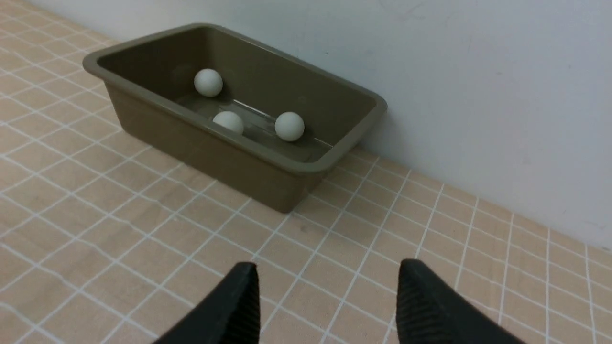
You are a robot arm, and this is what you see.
In camera coordinates, pixel [187, 231] has a depth of 43.1 centimeters.
The distance between the lens and pixel [345, 174] is 56.8 centimeters.
Along the viewing axis, pixel [527, 177] lies beyond pixel [121, 99] by 7.4 centimeters.
